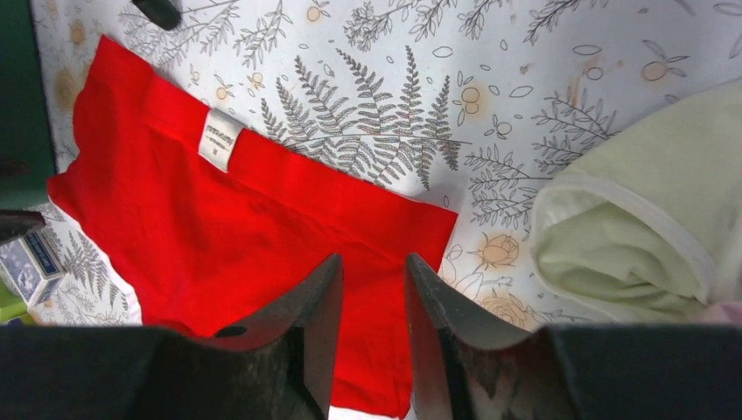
> Do you need to move left to be aligned with the red cloth near (x=245, y=220)?
(A) Yes
(B) No
A
> Tell me whether the jaws would still fall short of the white label near (x=220, y=137) once pushed 8 centimetres along their axis.
(A) Yes
(B) No
A
> The white label near (x=220, y=137) is to the right of the end effector, true?
(A) No
(B) Yes
A
> How far forward is the red cloth near (x=245, y=220), measured from the fingertips along where the gripper points?
(A) 5.6 centimetres
(B) 8.7 centimetres
B
